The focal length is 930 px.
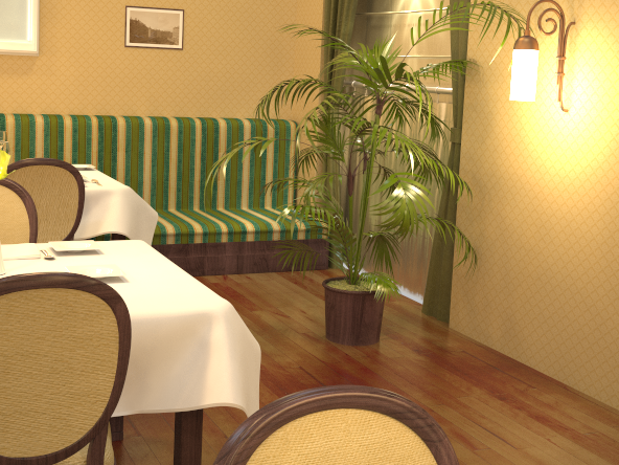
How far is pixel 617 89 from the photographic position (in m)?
4.06

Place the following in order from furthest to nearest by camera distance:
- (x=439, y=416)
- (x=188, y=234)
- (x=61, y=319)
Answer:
(x=188, y=234), (x=439, y=416), (x=61, y=319)

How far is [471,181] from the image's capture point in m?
5.09

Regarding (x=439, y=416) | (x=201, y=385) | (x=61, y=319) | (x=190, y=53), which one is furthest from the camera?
(x=190, y=53)

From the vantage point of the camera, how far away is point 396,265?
244 inches

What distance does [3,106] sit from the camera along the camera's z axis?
633 cm

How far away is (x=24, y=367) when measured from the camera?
2114mm

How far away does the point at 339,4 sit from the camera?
6415 mm

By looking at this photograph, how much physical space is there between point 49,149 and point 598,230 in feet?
12.4

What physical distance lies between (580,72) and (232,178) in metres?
3.25

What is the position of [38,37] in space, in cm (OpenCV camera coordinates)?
(-187, -134, 628)

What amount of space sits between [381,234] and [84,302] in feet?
10.6

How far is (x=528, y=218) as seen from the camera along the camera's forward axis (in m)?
4.65

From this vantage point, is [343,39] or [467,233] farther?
[343,39]

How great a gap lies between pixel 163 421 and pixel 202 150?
3.34 metres

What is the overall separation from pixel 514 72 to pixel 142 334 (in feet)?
7.89

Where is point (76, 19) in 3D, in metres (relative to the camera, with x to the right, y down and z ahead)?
(-1.64, -1.50, 6.43)

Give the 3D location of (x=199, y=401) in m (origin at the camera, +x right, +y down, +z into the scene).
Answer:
(-0.29, 0.44, 2.47)

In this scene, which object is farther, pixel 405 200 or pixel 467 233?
pixel 467 233

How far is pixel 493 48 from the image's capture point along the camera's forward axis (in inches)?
191

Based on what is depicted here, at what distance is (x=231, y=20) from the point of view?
6.90 meters

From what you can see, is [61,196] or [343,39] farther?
[343,39]

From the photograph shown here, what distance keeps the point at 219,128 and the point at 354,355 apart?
105 inches
